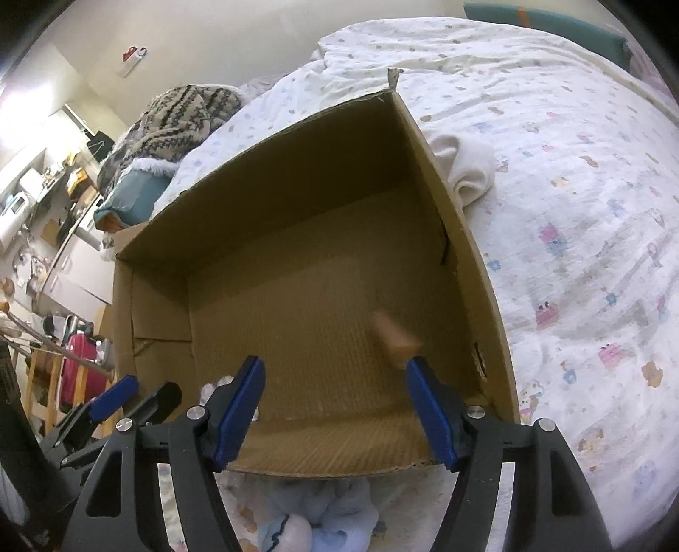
sensor-to-point <501, 242> distance: 198 mm
point <292, 138> z distance from camera: 137 mm
camera depth of point <451, 152>: 197 mm
camera-to-point <123, 249> distance: 187 mm
